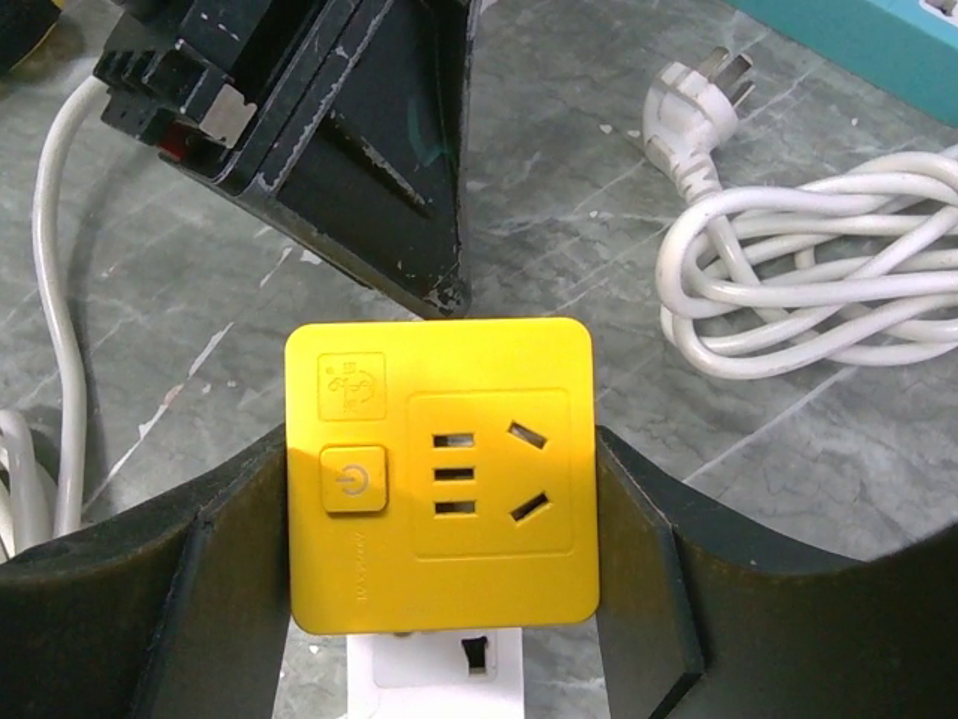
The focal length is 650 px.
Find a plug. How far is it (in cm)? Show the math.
Location: (696, 96)
Edge pixels: (645, 103), (732, 133)
Apparent span = √((732 − 645)² + (133 − 103)²) = 92 px
Actual span ≈ 3.2 cm
Depth = focal length × actual span / apparent span = 650 × 3.2 / 92 = 22.6 cm
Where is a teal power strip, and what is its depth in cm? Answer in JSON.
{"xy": [948, 53], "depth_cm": 22.6}
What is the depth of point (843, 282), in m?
0.201
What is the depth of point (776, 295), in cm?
20.4
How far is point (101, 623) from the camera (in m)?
0.067
